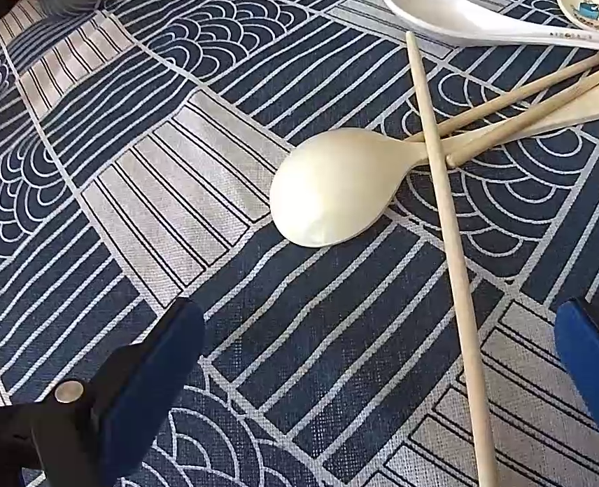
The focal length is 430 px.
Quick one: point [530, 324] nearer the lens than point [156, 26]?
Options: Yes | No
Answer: Yes
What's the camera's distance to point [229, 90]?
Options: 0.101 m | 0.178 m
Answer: 0.178 m
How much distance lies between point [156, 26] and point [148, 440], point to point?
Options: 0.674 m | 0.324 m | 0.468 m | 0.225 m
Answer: 0.225 m
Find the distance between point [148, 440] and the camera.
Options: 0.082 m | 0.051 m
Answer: 0.082 m
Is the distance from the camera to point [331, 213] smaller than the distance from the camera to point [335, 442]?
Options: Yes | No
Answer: No
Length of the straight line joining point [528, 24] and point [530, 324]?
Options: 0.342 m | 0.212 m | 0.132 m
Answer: 0.132 m
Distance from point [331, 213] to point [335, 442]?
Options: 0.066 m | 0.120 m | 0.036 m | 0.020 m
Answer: 0.066 m
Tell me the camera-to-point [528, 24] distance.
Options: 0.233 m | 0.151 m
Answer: 0.151 m
